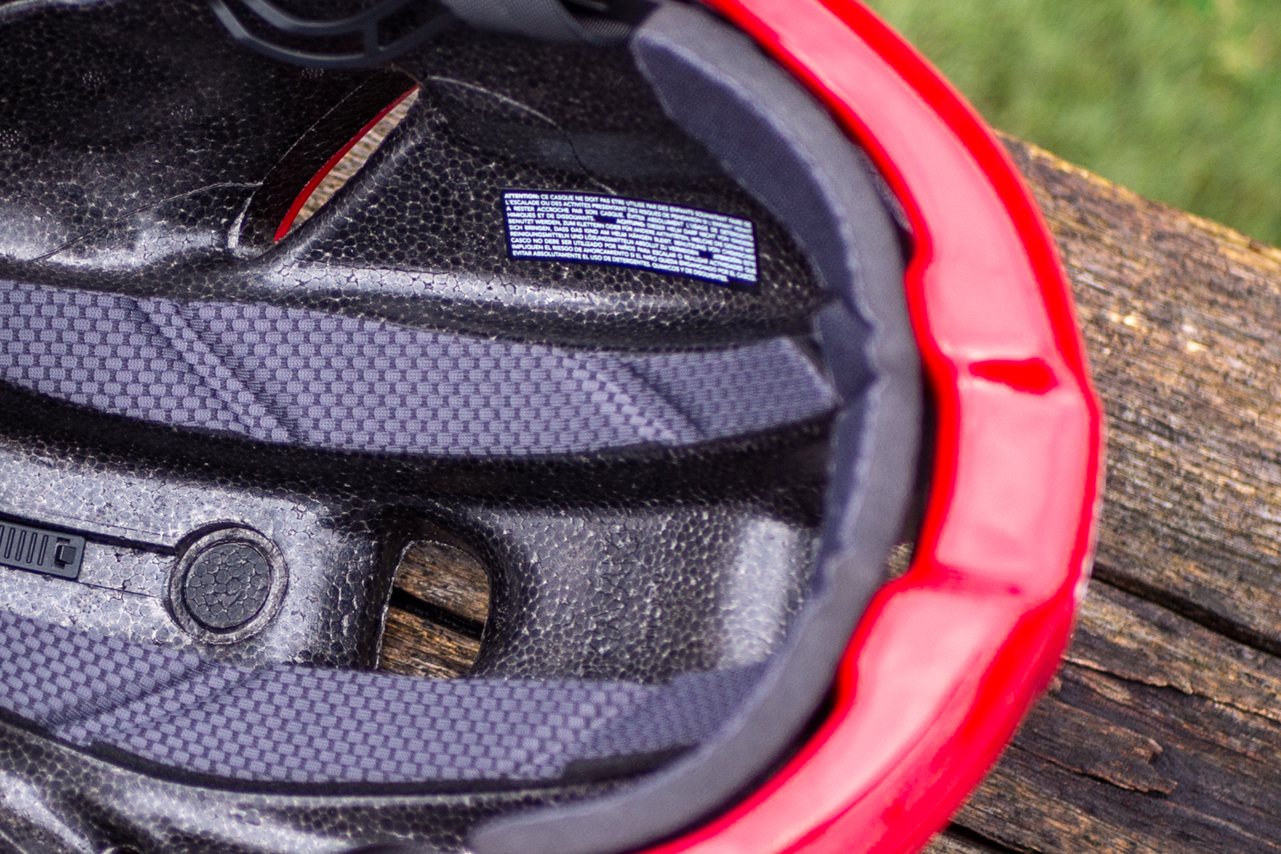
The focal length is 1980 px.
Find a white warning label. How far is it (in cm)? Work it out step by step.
Location: (633, 235)
Opposite edges: (509, 218), (756, 252)
Size in the image = sqrt((756 - 509)**2 + (252 - 218)**2) = 249 px
Real size ~ 4.7 cm
Distance = focal length * real size / size in the image = 1980 * 4.7 / 249 = 37.4 cm
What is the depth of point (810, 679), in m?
0.30
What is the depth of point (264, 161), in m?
0.39
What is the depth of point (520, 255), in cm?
38.9
